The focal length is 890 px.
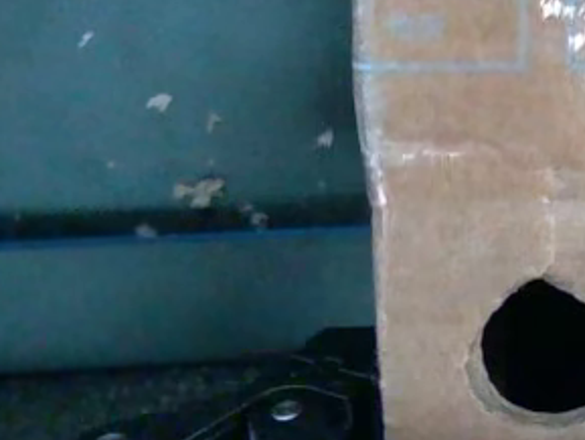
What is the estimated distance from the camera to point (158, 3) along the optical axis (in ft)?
0.823

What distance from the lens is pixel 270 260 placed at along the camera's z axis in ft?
0.839

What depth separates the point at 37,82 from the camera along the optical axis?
0.263 m

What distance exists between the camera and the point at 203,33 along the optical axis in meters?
0.251

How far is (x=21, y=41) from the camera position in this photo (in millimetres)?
260
